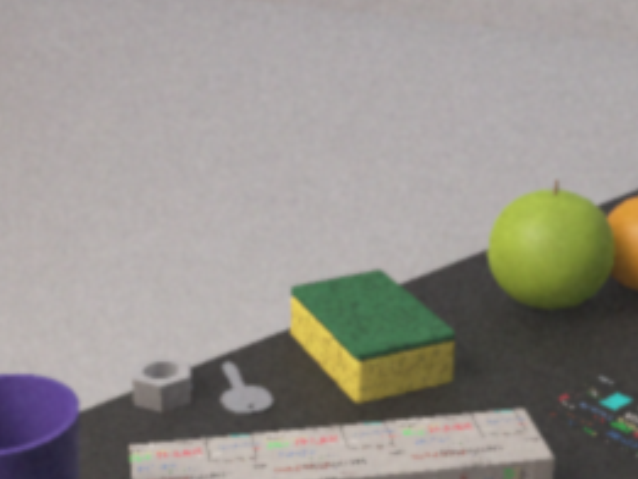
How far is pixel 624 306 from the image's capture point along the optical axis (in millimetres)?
850

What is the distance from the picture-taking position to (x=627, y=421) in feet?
2.352

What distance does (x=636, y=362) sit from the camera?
781 millimetres

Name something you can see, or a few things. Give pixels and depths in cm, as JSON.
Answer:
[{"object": "key", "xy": [243, 397], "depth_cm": 73.9}, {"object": "sponge", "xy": [372, 336], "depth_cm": 74.2}, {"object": "card", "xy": [634, 424], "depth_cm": 71.5}]

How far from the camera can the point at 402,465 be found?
61.0 cm
